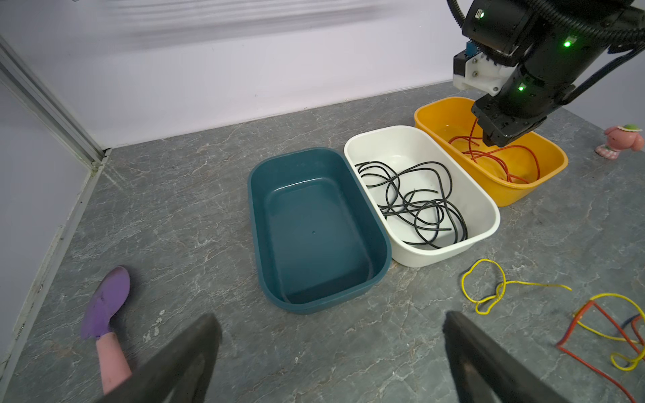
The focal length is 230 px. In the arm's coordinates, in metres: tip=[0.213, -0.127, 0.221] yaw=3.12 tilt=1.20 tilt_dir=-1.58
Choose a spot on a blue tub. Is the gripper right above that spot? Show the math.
Blue tub: at (323, 248)
Where the gripper would land: (327, 385)
Offset right in the image ≈ -0.004 m
Offset up in the image ≈ 0.158 m
Image right, in the arm's axes = (cos(yaw), sin(yaw)) = (cos(3.12), sin(3.12)) = (-1.000, 0.022)
Image up, in the arm's axes = (-sin(yaw), cos(yaw)) = (-0.022, -1.000)
Move = offset right × image right + offset up × image up = -0.004 × (-1.000, 0.022) + 0.158 × (-0.022, -1.000) = (0.001, -0.158) m
Goal = tip + move = (0.213, -0.127) + (0.001, -0.158) = (0.214, -0.285) m
Distance to move = √(0.001² + (-0.158)²) = 0.158 m
Lined up (within 0.02 m)? 0.158 ≥ 0.02, so no
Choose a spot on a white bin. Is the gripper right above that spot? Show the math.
White bin: at (399, 146)
Where the gripper would land: (327, 385)
Offset right in the image ≈ 0.150 m
Offset up in the image ≈ 0.357 m
Image right, in the arm's axes = (cos(yaw), sin(yaw)) = (cos(3.12), sin(3.12)) = (-1.000, 0.022)
Image up, in the arm's axes = (-sin(yaw), cos(yaw)) = (-0.022, -1.000)
Move = offset right × image right + offset up × image up = 0.150 × (-1.000, 0.022) + 0.357 × (-0.022, -1.000) = (-0.158, -0.354) m
Goal = tip + move = (0.213, -0.127) + (-0.158, -0.354) = (0.055, -0.481) m
Distance to move = √((-0.158)² + (-0.354)²) = 0.388 m
Lined up (within 0.02 m)? 0.388 ≥ 0.02, so no
